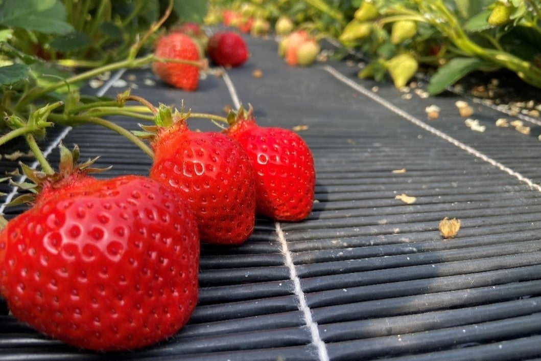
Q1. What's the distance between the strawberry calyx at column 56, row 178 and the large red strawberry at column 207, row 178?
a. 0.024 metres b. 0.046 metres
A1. b.

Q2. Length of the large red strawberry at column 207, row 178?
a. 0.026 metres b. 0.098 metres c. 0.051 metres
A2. c.

